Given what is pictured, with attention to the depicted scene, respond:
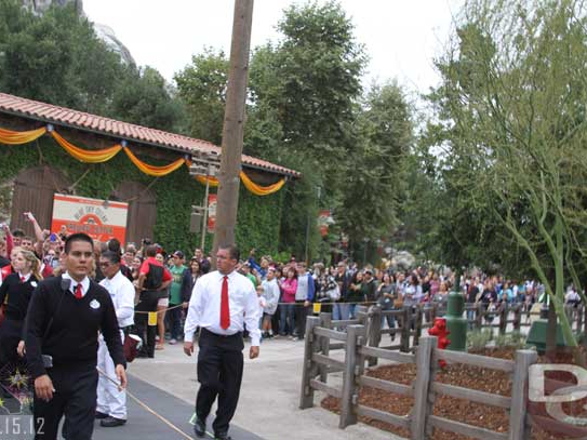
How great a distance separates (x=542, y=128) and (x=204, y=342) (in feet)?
14.3

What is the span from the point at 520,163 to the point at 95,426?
18.0 feet

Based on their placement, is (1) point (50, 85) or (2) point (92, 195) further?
(1) point (50, 85)

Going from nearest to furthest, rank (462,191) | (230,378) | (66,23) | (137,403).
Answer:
(230,378) < (137,403) < (462,191) < (66,23)

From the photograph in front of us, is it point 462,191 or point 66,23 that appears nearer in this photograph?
point 462,191

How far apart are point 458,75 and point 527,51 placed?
83 centimetres

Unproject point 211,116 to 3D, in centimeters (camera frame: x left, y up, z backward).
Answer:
(437, 552, -4120)

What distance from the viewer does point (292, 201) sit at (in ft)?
111

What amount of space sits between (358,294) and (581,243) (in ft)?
29.2

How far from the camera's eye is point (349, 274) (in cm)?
2110

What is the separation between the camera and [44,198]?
22823 mm

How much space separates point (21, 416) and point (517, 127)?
5917 mm

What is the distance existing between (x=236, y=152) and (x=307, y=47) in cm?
2691

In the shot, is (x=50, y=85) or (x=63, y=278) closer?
(x=63, y=278)

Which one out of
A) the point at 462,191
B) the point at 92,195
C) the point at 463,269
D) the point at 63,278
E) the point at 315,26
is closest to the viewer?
the point at 63,278

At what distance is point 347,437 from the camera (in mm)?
8795

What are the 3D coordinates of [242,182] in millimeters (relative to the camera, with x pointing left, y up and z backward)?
(1811, 1349, -27631)

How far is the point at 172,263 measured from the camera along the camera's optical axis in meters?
16.4

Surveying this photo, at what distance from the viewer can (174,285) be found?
16.0m

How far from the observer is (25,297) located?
7.76m

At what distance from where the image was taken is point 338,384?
12.3 metres

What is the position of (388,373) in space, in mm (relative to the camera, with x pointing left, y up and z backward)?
(-1554, -2508, -12651)

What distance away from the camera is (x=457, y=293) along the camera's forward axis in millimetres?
14692
